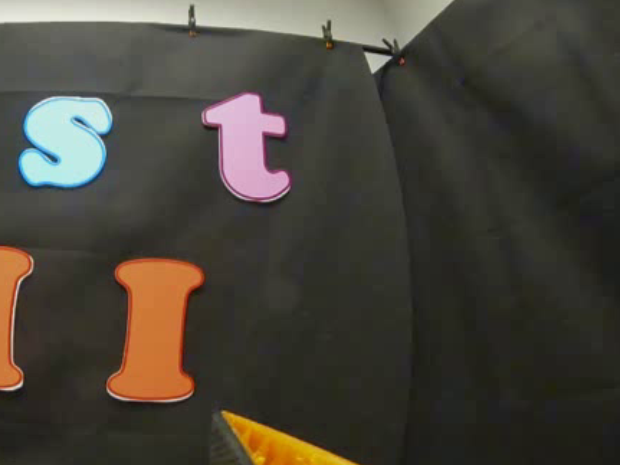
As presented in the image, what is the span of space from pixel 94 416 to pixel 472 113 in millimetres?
997

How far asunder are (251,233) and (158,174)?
214mm

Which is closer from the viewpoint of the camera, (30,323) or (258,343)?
(30,323)

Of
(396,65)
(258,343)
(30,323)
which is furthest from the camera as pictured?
(396,65)

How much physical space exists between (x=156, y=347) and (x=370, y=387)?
0.43m

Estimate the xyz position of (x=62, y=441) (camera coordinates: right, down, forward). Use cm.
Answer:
(-37.7, 41.9, 62.0)

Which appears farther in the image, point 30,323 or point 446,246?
point 446,246

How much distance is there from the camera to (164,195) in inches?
31.36

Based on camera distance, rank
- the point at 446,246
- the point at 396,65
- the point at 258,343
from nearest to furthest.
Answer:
1. the point at 258,343
2. the point at 446,246
3. the point at 396,65

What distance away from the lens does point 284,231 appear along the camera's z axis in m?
0.88

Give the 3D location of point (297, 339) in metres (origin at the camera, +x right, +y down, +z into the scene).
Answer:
(-0.014, 0.219, 0.833)

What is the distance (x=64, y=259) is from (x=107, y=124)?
1.050 feet

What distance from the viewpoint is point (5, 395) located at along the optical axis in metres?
0.60

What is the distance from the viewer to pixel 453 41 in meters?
0.98

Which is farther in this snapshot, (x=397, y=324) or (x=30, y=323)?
(x=397, y=324)

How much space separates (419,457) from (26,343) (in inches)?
31.14

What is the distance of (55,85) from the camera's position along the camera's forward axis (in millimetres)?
790

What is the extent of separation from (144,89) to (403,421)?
0.94 metres

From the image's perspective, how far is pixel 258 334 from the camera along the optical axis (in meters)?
0.81

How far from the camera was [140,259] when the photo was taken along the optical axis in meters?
0.75

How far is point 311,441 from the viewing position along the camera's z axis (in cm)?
78.9

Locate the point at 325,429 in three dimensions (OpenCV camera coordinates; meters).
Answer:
(0.066, 0.412, 0.804)

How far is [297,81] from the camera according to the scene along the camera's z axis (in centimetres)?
102.2
